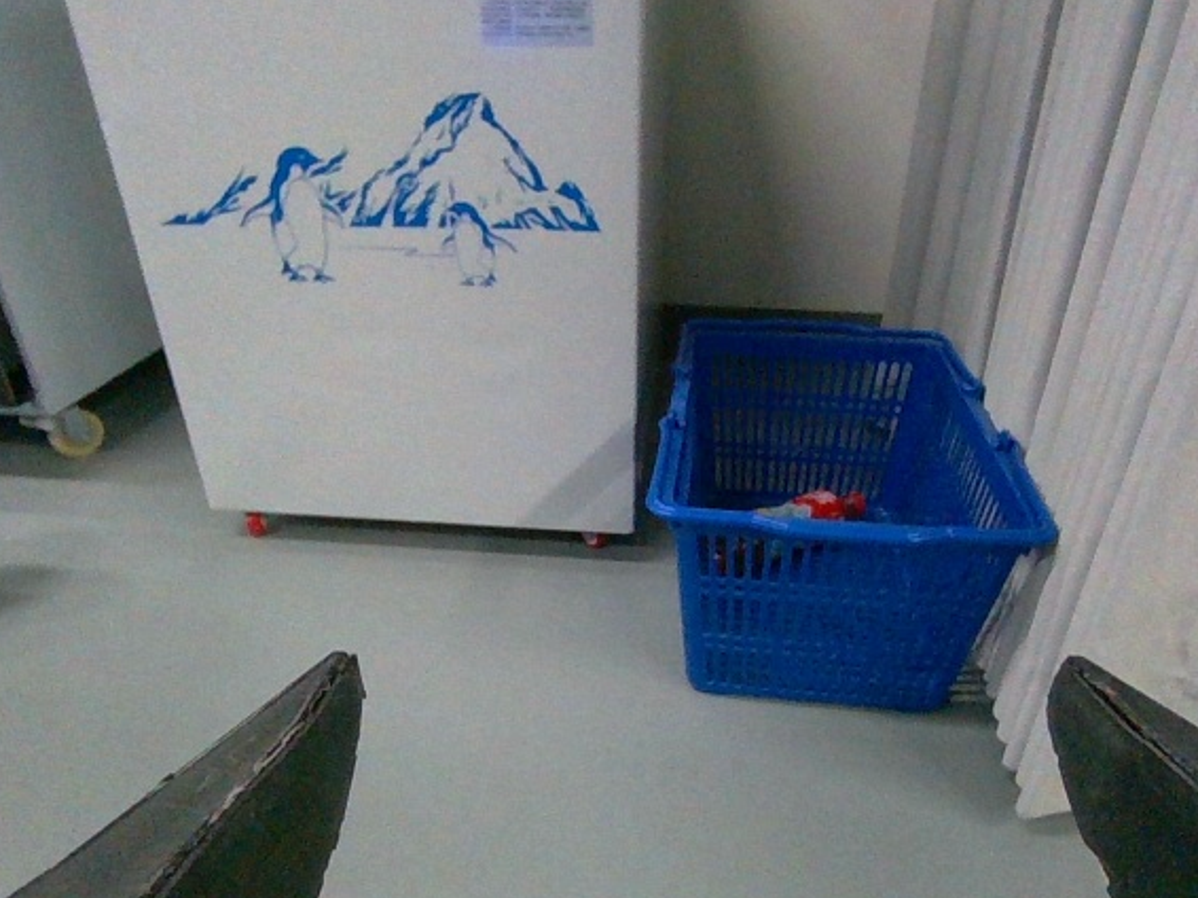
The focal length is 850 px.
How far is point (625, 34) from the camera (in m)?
0.73
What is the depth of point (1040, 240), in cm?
72.7
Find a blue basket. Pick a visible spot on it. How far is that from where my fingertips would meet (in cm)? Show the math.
Where the fingertips would meet: at (695, 686), depth ≈ 10.0 cm
Blue basket: at (866, 613), depth ≈ 78.4 cm
Forward = object depth - fingertip depth = 78.4 - 10.0 = 68.4 cm
Right of the fingertips ≈ 21.3 cm
Down from the fingertips ≈ 8.5 cm
Total distance = √(forward² + right² + down²) = √(68.4² + 21.3² + 8.5²) = 72.1 cm
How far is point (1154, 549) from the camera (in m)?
0.57
